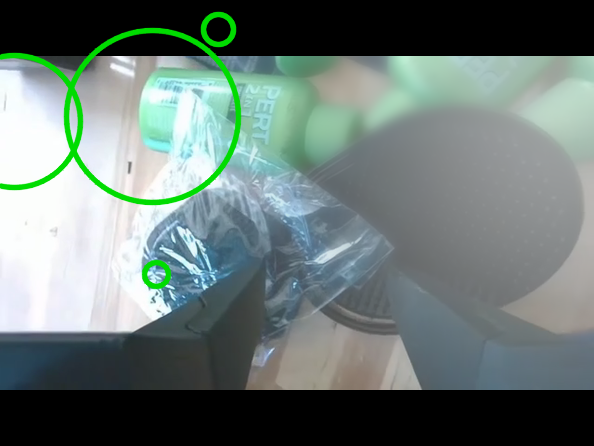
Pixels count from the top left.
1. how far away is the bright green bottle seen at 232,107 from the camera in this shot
About 11.9 centimetres
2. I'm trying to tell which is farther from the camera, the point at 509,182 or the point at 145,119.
The point at 145,119
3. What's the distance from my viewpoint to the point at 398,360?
About 12.4 centimetres
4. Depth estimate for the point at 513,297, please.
About 9.5 centimetres
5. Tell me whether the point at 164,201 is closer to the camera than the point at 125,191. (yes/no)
Yes
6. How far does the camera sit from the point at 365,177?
About 9.6 centimetres
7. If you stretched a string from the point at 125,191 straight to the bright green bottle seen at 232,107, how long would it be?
About 10.0 centimetres
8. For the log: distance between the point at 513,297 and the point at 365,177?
About 6.1 centimetres
